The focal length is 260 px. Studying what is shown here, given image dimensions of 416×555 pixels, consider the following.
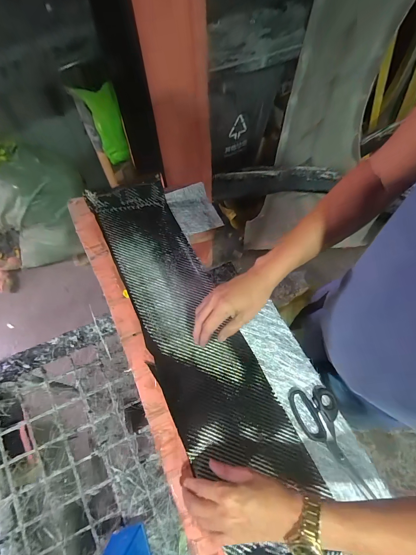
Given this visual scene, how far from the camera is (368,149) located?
53.06 inches

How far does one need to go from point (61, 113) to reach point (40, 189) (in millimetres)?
378

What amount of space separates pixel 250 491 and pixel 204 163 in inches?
54.02

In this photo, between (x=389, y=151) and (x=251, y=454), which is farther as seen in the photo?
(x=251, y=454)

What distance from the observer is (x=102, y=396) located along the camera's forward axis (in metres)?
0.486

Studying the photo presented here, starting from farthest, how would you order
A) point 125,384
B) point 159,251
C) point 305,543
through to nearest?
point 159,251 → point 125,384 → point 305,543

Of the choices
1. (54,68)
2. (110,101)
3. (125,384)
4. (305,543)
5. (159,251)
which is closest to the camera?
(305,543)

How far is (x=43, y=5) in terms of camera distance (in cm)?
69.5

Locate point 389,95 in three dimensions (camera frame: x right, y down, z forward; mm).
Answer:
(898, -873, 1408)

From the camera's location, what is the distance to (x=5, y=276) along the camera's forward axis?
4.475 feet

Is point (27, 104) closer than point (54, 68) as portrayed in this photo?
No

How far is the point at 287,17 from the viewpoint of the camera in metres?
0.973

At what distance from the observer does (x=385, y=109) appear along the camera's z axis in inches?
57.71

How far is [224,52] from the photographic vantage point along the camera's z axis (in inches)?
36.38

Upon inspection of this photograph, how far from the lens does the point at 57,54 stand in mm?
835

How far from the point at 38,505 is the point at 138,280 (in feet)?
1.466

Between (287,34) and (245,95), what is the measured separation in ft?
0.666

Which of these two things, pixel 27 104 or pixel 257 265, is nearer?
pixel 257 265

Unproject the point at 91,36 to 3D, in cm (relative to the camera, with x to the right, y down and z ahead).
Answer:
(-31.6, -63.5, 79.4)

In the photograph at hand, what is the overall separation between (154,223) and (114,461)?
1.616ft

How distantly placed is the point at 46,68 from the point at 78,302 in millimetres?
954

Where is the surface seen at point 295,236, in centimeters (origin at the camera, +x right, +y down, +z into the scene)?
(13.0, -5.5, 39.7)

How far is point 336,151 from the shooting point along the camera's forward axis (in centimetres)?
123.1
